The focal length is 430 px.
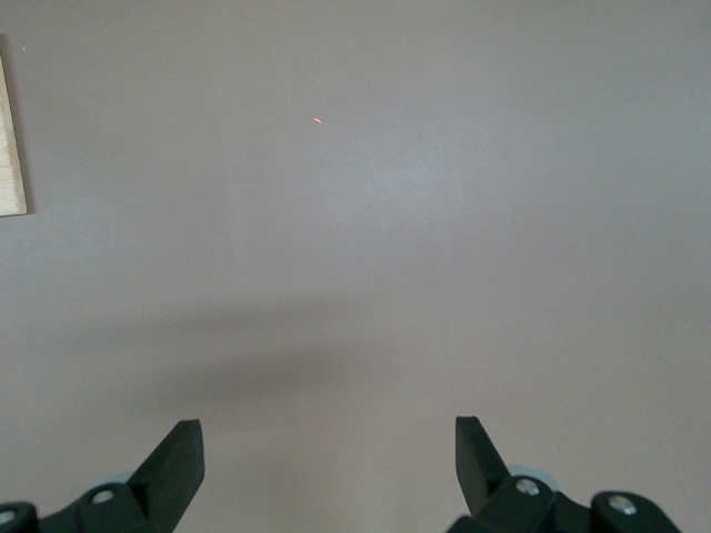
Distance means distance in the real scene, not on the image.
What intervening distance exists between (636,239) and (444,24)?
40.9cm

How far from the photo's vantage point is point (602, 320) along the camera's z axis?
62.8 centimetres

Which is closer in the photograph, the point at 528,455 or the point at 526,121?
the point at 526,121

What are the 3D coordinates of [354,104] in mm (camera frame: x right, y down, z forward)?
(-5, -225, 591)

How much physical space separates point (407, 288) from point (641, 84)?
1.434 ft

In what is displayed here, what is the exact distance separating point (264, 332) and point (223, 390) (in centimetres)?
10.4

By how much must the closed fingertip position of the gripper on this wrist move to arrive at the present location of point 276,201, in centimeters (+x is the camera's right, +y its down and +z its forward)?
(-10.4, -15.3, 43.5)

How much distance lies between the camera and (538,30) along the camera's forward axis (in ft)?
1.93

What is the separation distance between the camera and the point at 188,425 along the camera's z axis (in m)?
0.15

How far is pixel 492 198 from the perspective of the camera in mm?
608

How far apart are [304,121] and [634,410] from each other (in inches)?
25.41

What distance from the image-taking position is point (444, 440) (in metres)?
0.64

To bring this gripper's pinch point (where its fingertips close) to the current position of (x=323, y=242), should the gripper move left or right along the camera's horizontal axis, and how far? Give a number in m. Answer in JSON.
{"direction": "left", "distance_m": 0.038}

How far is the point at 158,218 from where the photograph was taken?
23.45 inches

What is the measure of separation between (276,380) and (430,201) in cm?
33.8

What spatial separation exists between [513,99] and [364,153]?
0.22 metres

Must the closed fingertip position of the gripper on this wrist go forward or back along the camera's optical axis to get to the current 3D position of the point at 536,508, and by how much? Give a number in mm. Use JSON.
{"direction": "back", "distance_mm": 66}

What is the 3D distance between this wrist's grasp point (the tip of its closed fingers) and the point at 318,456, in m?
0.52

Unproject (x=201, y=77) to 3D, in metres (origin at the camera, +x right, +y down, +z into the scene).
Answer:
(-0.213, -0.260, 0.581)

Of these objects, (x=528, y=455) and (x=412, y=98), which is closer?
(x=412, y=98)

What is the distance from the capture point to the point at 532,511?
3.81 inches

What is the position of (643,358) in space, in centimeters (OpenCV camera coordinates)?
(42.6, 13.4, 63.5)

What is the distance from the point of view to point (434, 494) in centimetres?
64.4

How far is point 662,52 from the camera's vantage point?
0.60 m
